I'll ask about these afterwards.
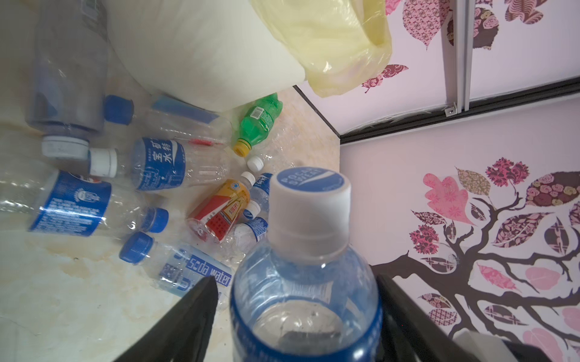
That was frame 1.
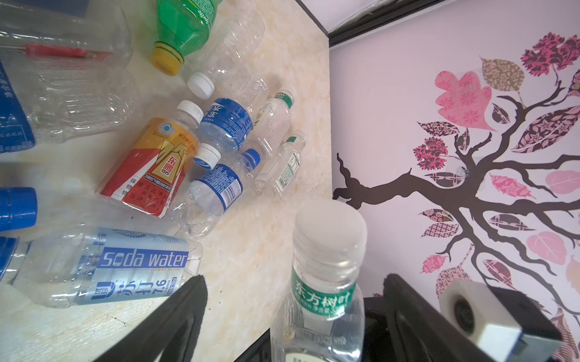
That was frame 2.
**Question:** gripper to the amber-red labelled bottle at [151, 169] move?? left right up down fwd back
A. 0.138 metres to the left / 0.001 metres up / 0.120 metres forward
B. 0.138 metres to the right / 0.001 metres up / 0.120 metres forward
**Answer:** A. 0.138 metres to the left / 0.001 metres up / 0.120 metres forward

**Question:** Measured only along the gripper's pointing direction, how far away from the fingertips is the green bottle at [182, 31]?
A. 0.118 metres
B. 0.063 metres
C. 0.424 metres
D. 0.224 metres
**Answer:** D. 0.224 metres

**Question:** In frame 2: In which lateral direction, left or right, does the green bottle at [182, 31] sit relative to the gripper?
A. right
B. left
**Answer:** B. left

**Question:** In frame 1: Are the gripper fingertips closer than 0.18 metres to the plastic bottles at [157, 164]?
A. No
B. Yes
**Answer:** A. No

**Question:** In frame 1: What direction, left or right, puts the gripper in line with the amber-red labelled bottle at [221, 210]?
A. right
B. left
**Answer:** B. left

